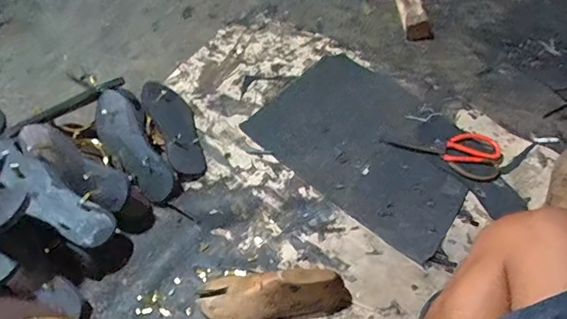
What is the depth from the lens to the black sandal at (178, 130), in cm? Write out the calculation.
Edge pixels: (150, 80), (197, 179)
Real size across the view ≈ 21.8 cm
Size in pixels = √((197 − 150)² + (179 − 80)²) = 110 px
Focal length ≈ 430 px
Depth = focal length × real size ÷ size in pixels = 430 × 21.8 ÷ 110 = 85.2 cm
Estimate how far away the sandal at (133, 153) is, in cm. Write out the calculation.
Edge pixels: (102, 92), (163, 202)
Real size across the view ≈ 23.8 cm
Size in pixels = √((163 − 102)² + (202 − 92)²) = 126 px
Depth = focal length × real size ÷ size in pixels = 430 × 23.8 ÷ 126 = 81.2 cm
